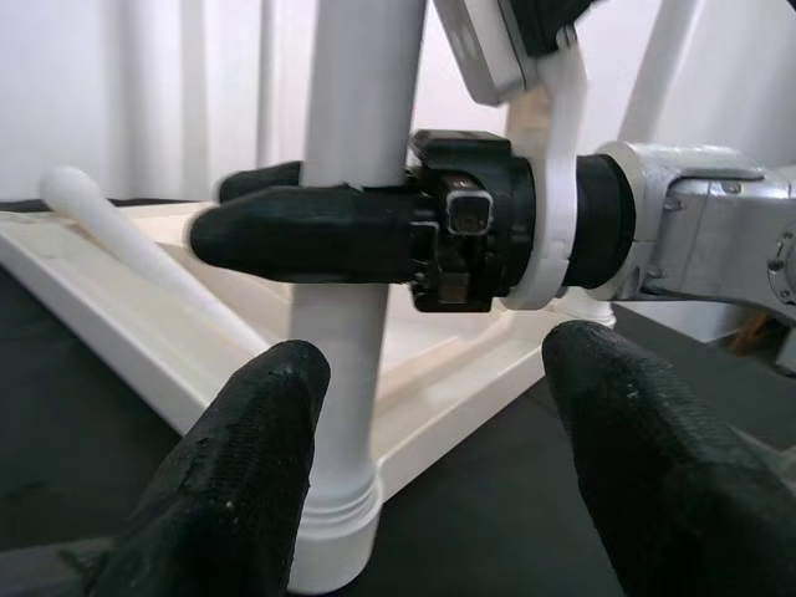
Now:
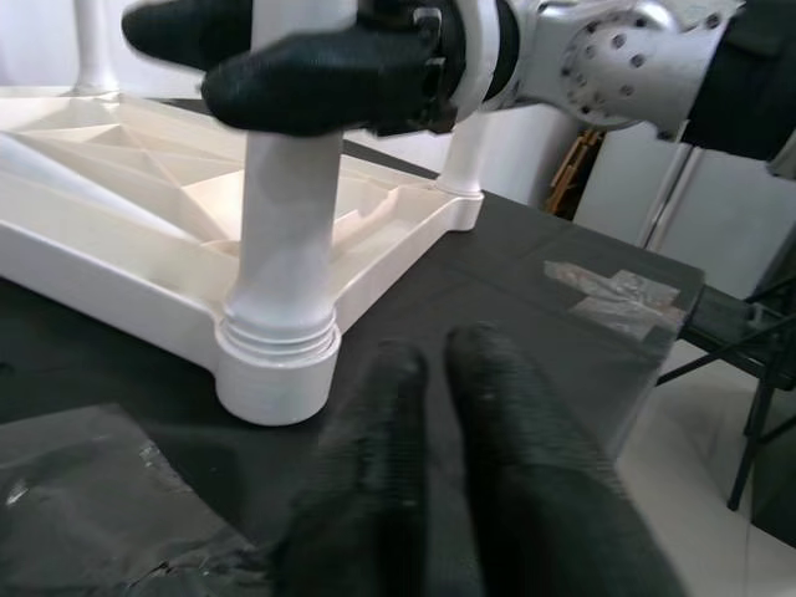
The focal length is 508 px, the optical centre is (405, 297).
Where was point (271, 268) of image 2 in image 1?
hidden
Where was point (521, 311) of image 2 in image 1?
hidden
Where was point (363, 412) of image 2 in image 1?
on the gripper
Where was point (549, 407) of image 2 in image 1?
on the gripper
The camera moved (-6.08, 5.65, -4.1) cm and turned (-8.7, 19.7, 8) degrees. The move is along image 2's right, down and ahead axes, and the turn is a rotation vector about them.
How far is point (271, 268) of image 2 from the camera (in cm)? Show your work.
Match in image 1: hidden, so can't triangulate
Estimated depth: about 21.0 cm
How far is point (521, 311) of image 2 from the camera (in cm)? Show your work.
Match in image 1: hidden, so can't triangulate
Estimated depth: about 40.8 cm
